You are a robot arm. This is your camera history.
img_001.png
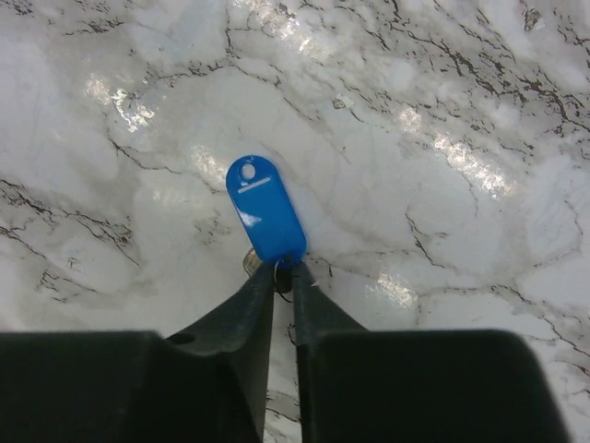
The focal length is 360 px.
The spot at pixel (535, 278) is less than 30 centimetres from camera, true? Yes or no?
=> Yes
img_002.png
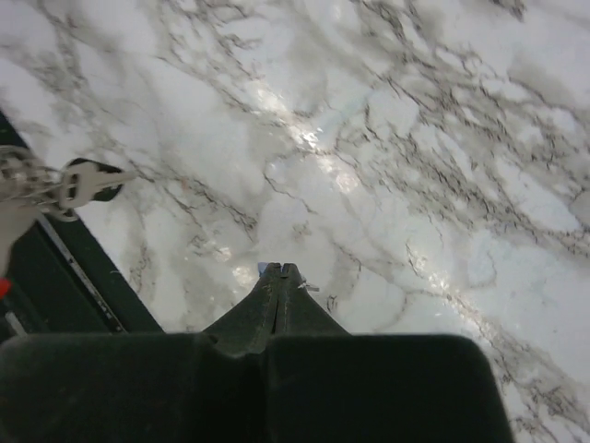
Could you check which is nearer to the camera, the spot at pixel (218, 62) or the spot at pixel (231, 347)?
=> Between the spot at pixel (218, 62) and the spot at pixel (231, 347), the one more in the foreground is the spot at pixel (231, 347).
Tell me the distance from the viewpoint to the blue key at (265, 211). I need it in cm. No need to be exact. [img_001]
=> The blue key at (265, 211) is at a depth of 15 centimetres.
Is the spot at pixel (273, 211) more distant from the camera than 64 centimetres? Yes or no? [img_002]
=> No
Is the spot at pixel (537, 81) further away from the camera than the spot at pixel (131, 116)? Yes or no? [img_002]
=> No
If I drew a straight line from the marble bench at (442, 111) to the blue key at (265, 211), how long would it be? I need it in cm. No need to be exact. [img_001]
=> The marble bench at (442, 111) and the blue key at (265, 211) are 8 centimetres apart.
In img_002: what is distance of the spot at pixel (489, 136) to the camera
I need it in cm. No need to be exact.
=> The spot at pixel (489, 136) sits 27 centimetres from the camera.
